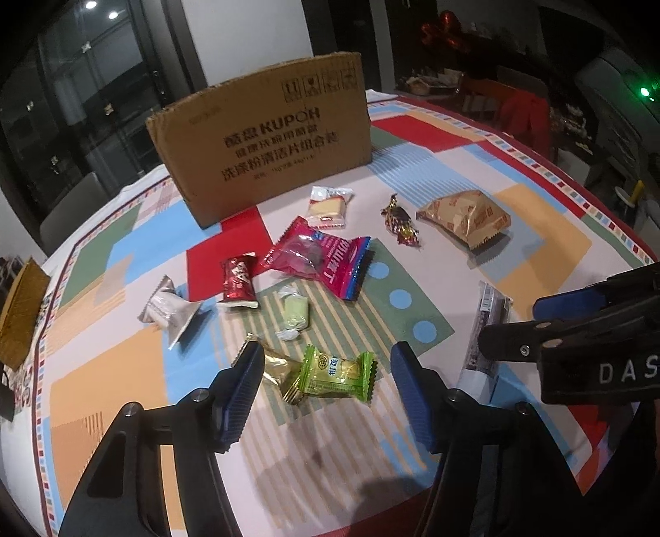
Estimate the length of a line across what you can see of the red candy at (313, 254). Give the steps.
Actual size: about 6.7 cm
Edges: (276, 243), (359, 269)
Apparent size = sqrt((359 - 276)^2 + (269 - 243)^2) = 87 px
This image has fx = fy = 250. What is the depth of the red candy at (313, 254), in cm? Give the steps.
Distance = focal length * actual size / apparent size = 250 * 6.7 / 87 = 19.3 cm
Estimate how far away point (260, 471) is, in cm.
12.0
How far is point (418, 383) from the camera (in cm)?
8.4
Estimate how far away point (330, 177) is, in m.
0.291
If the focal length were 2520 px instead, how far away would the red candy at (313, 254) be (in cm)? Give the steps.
Distance = focal length * actual size / apparent size = 2520 * 6.7 / 87 = 194.1 cm
